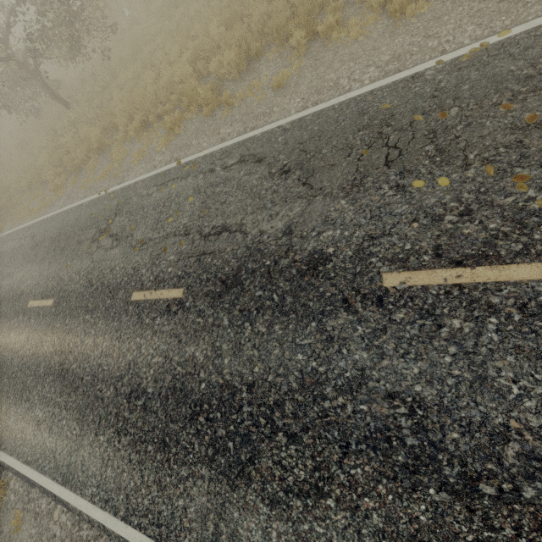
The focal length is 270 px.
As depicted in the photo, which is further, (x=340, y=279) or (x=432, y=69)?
(x=432, y=69)

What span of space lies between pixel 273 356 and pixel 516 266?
2.92 m

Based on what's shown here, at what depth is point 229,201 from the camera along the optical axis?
5.37 meters

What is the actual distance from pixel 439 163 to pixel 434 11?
3.58 metres

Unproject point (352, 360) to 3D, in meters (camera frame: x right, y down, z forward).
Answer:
(0.97, 1.06, 3.21)

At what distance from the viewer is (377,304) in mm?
3293

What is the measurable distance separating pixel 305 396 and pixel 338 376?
19.3 inches

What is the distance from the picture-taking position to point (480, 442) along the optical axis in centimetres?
246

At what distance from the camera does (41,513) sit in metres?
5.18

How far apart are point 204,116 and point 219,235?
436cm

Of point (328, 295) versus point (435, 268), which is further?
point (328, 295)

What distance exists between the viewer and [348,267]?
3.64 meters

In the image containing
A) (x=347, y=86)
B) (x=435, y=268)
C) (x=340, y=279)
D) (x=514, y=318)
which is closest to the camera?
(x=514, y=318)

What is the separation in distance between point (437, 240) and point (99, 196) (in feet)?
31.2

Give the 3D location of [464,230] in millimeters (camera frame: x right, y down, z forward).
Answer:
(2224, -462, 3115)

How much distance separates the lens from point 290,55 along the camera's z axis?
21.6 ft

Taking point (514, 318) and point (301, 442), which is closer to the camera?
point (514, 318)

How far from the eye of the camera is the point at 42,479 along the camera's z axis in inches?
209

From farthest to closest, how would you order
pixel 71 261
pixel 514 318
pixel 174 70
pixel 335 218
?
pixel 174 70 > pixel 71 261 > pixel 335 218 > pixel 514 318

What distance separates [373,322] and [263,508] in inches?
99.8

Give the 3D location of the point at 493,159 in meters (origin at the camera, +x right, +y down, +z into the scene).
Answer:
(2.66, -1.33, 3.25)

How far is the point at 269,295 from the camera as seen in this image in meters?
4.09

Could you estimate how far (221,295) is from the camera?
455cm
